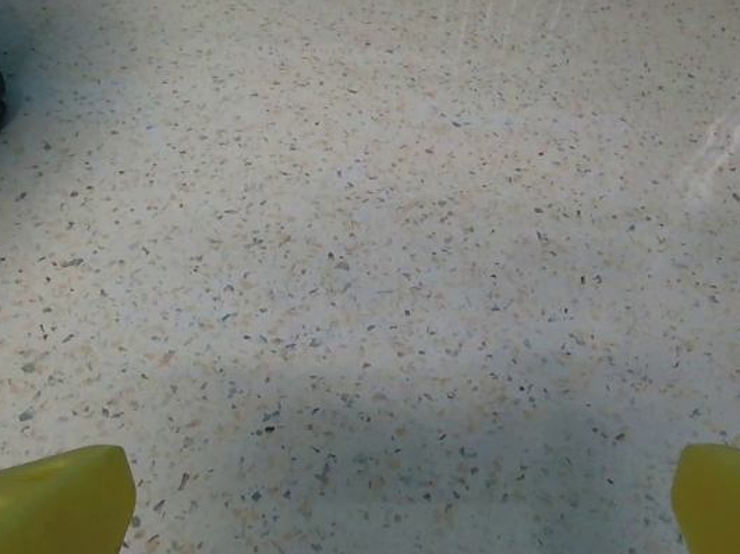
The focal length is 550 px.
Quick one: depth of the surface at column 563, row 219? Answer in metres. Leave out the unit.
Answer:
0.233
For this image, is the camera closer to the surface at column 339, row 482 or not, when compared with the surface at column 81, row 27? Answer yes or no.
Answer:
yes
What's the additional depth of the surface at column 513, row 68 compared with the surface at column 726, row 434? Answer in metres. Leave out the unit.
Answer:
0.132
camera to the surface at column 81, row 479 distance pls
Answer in metres. Leave out the unit.
Answer:
0.082
distance from camera to the surface at column 595, row 389? Answer in metres. Leave out the unit.
Answer:
0.183
Give an estimate of the distance between the surface at column 726, row 434 and the surface at column 81, row 479. Answer in metres. Leave out the unit.
Answer:
0.186
